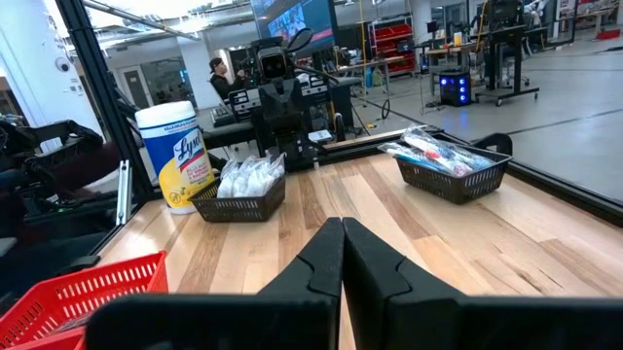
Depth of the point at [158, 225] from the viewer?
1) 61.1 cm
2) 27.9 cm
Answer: 1) 61.1 cm
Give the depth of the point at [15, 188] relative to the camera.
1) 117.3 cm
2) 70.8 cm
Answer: 2) 70.8 cm
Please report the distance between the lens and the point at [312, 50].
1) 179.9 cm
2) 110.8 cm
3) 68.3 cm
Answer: 2) 110.8 cm
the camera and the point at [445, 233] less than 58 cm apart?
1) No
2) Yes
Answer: 2) Yes
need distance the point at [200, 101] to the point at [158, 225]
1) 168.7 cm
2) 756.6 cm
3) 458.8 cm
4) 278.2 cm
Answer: 3) 458.8 cm
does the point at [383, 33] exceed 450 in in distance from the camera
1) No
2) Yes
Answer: 1) No
